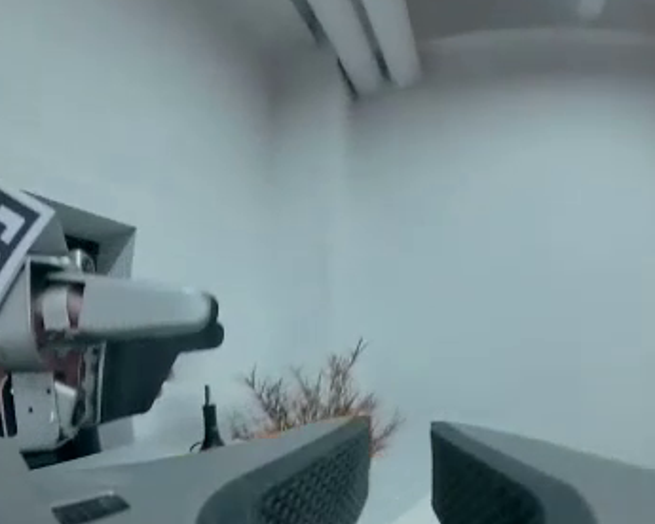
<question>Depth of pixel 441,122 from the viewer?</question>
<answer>About 128.2 centimetres</answer>
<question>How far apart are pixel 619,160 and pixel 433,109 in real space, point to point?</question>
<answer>About 94.4 centimetres</answer>
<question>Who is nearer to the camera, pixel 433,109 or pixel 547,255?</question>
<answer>Pixel 547,255</answer>
